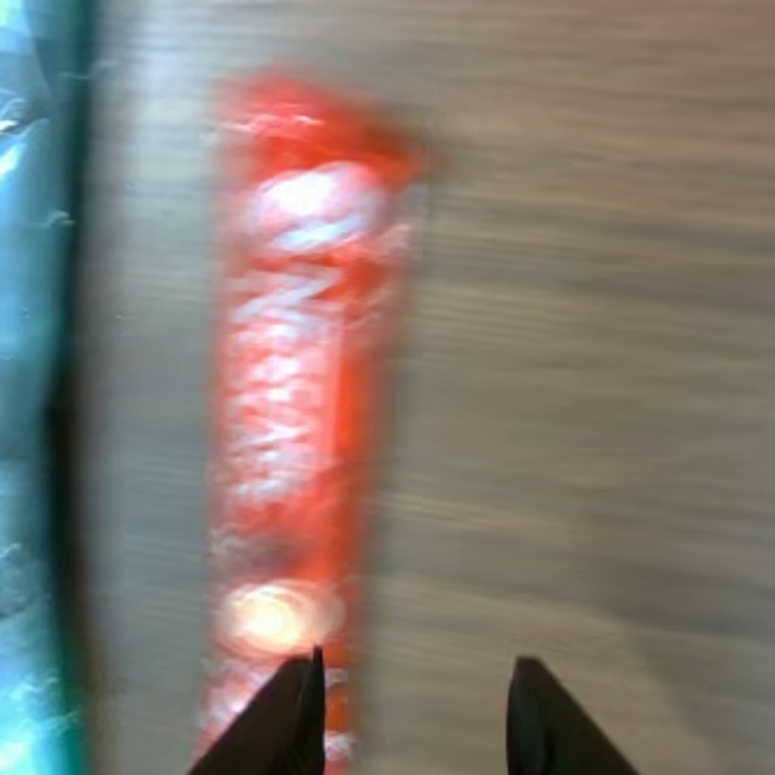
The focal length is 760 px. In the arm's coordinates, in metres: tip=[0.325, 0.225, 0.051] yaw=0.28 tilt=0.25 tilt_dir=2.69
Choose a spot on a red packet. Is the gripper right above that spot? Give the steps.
Red packet: at (316, 165)
Going straight down, the gripper lands at: (472, 509)
Gap right in the picture ≈ -0.028 m
Gap up in the picture ≈ 0.066 m
Picture right, in the arm's axes = (cos(yaw), sin(yaw)) = (cos(0.28), sin(0.28)) = (0.961, 0.276)
Picture up, in the arm's axes = (-sin(yaw), cos(yaw)) = (-0.276, 0.961)
Move = gap right × picture right + gap up × picture up = -0.028 × (0.961, 0.276) + 0.066 × (-0.276, 0.961) = (-0.045, 0.056) m
Target = tip + move = (0.325, 0.225) + (-0.045, 0.056) = (0.280, 0.281) m
Distance to move = √((-0.045)² + 0.056²) = 0.072 m
Lined up (within 0.02 m)? 0.072 ≥ 0.02, so no
